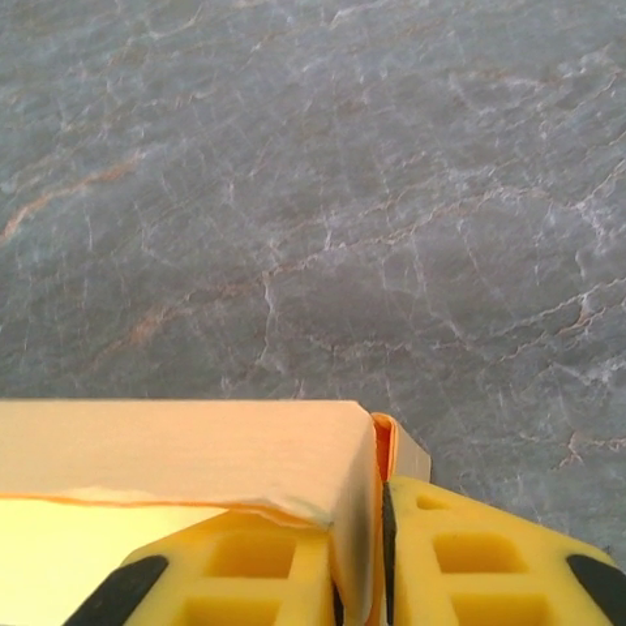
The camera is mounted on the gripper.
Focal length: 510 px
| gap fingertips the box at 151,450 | 4.0 cm |
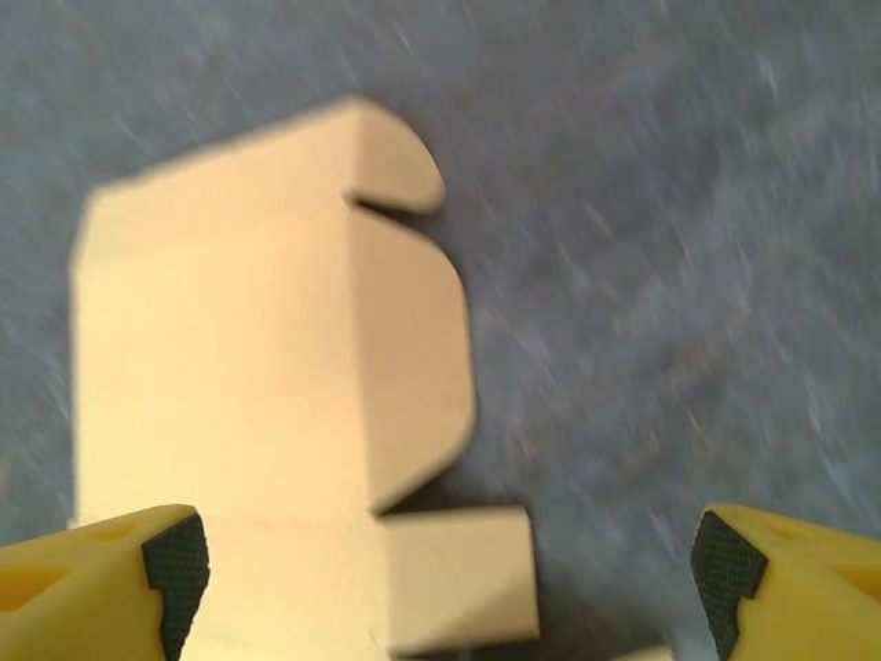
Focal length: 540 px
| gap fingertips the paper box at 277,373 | 10.8 cm |
